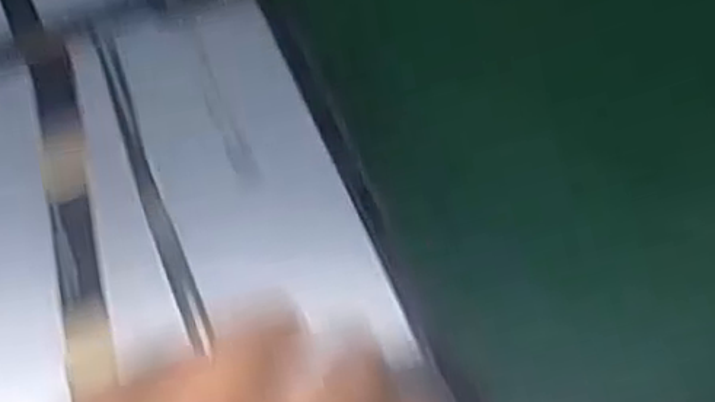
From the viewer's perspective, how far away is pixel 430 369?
299 mm

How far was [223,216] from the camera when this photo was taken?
0.320 metres

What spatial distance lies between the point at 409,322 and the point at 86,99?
0.416 feet

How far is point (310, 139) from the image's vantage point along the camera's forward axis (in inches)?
12.86

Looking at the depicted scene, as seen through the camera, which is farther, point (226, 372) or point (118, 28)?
point (118, 28)

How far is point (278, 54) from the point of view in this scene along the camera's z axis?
0.336 m

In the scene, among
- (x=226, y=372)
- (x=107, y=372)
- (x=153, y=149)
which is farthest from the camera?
(x=153, y=149)

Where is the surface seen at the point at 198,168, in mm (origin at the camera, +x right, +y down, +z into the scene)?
(-50, -10, 325)

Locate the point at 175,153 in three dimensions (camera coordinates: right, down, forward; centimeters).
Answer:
(-5.8, -1.5, 32.6)

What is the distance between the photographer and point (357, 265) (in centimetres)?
31.3

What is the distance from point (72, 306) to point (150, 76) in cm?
8.0

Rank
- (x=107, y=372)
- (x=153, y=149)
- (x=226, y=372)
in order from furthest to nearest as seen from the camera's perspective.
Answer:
(x=153, y=149) > (x=107, y=372) > (x=226, y=372)

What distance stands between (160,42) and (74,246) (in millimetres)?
75

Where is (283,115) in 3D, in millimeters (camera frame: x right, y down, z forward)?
(-24, -27, 330)

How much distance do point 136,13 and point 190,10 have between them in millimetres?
18

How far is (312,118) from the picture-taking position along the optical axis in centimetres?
32.9

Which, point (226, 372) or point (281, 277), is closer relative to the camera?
point (226, 372)

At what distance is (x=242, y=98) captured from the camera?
1.092 feet

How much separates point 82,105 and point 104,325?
2.95 inches

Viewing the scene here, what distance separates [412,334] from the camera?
0.997 feet

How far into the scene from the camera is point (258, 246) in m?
0.317
